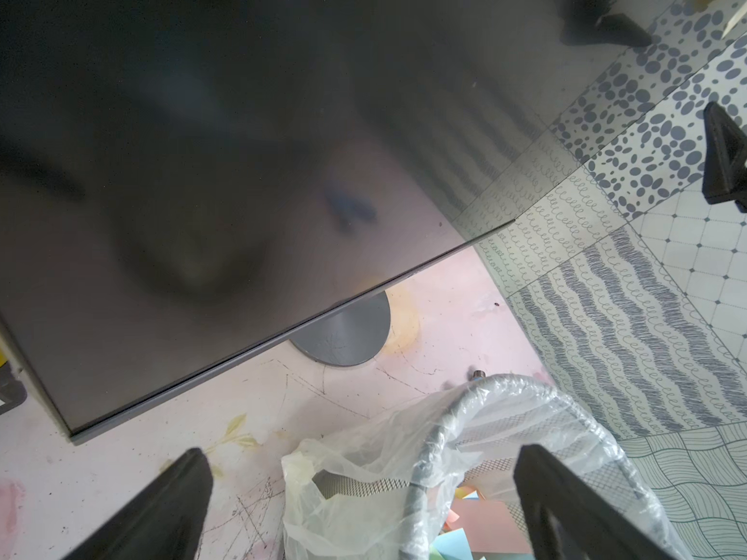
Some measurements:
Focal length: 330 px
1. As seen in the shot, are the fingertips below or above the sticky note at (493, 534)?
above
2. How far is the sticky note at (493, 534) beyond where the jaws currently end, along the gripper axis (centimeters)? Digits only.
9.5
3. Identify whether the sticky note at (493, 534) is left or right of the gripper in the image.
right
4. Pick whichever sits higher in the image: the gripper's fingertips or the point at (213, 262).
the point at (213, 262)
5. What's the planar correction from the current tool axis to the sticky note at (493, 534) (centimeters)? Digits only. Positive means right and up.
[11.2, -22.1]
